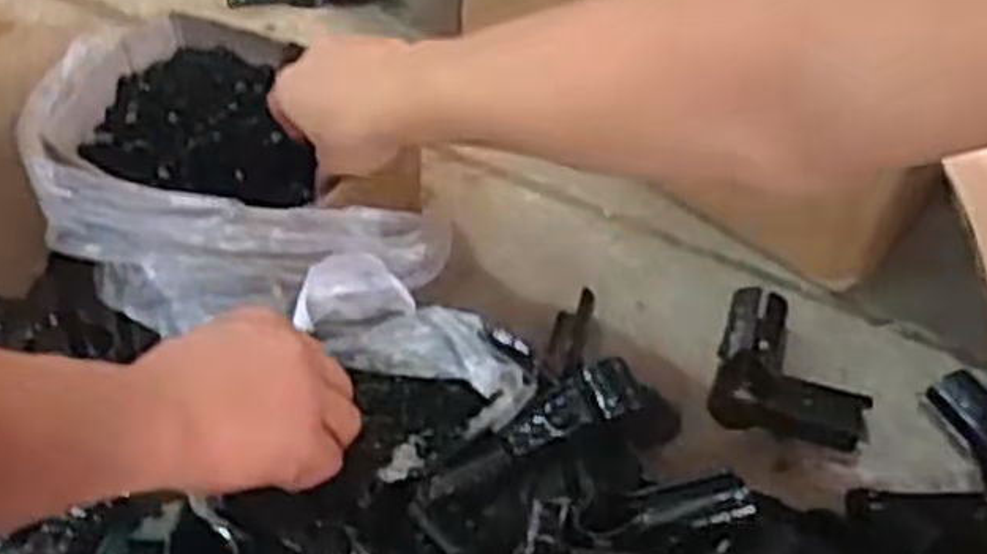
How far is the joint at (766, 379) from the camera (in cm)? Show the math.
Opposite edges: (715, 365), (871, 405)
Physical span ≈ 9.4 cm
Span in the image = √((871 - 715)² + (405 - 365)²) = 161 px
Focal length ≈ 1150 px
Depth = focal length · physical span / span in the image = 1150 · 9.4 / 161 = 67.1 cm
